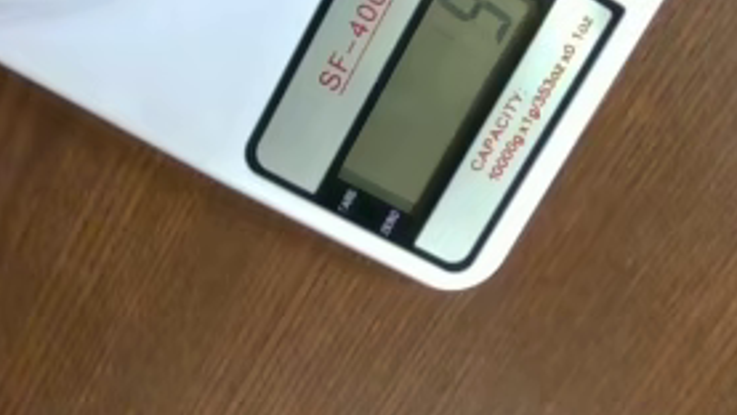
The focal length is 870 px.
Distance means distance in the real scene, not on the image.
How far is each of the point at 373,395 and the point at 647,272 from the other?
0.249 ft

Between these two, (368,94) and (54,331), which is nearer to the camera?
(368,94)

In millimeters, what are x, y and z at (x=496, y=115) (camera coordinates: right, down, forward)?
(28, -20, 187)

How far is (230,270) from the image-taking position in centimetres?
21.5

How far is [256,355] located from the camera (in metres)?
0.22

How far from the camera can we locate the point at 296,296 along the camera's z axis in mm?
215

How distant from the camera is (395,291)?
0.21 meters

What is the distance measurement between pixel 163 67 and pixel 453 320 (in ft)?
0.29

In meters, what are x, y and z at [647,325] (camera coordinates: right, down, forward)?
(0.071, 0.030, 0.212)

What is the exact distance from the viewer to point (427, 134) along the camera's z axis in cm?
18.7

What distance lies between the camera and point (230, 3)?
0.18 m

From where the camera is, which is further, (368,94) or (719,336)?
(719,336)

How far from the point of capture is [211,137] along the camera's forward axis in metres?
0.18

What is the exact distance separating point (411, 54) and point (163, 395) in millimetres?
107

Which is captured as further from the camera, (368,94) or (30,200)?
(30,200)

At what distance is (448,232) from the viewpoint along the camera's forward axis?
0.19m

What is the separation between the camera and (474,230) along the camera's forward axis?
0.19 m

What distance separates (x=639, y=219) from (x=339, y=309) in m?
0.08

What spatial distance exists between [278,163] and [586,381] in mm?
97

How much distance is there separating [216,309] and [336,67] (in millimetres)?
71

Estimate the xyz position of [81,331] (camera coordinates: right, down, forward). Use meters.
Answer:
(-0.070, 0.031, 0.219)
